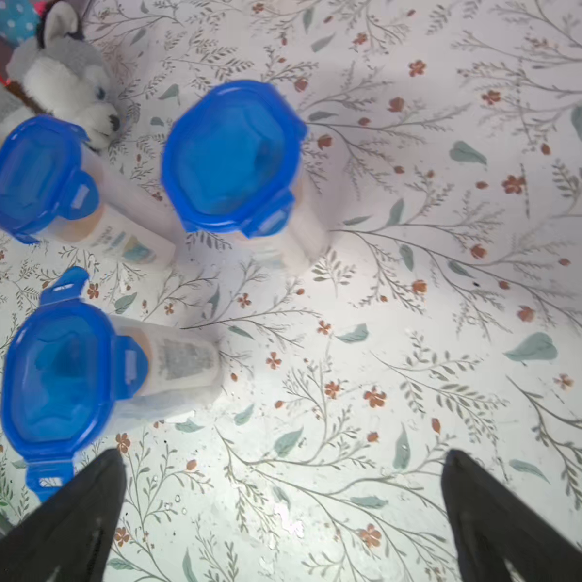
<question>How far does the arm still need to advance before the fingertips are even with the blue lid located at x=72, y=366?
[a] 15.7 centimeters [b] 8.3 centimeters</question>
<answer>b</answer>
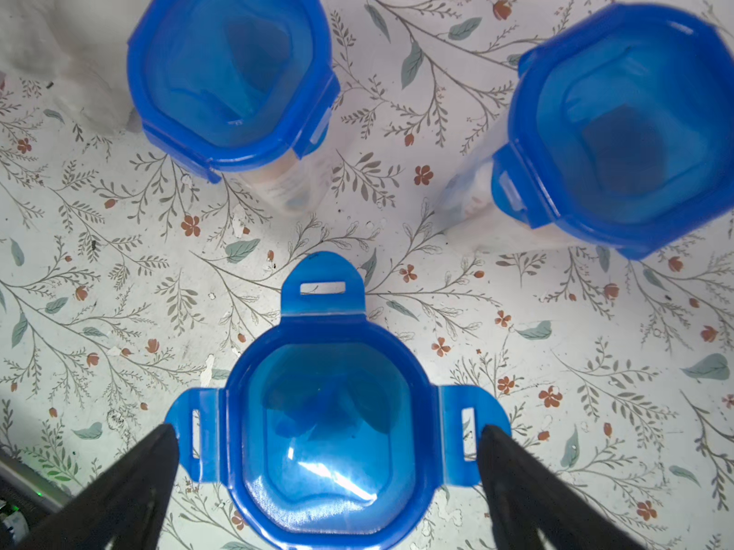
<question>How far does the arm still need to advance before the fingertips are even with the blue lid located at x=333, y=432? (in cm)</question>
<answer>1.5 centimeters</answer>
